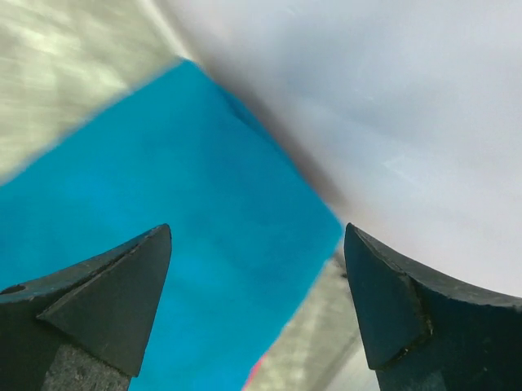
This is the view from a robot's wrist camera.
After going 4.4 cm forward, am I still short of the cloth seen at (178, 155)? Yes.
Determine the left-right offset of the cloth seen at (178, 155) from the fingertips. Left 6.5 cm.
